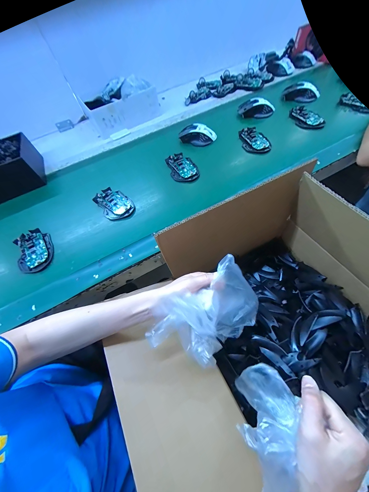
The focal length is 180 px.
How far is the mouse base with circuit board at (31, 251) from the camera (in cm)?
40.8
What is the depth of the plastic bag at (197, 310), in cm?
25.9
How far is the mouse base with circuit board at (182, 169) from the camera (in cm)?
48.5
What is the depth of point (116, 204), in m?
0.436
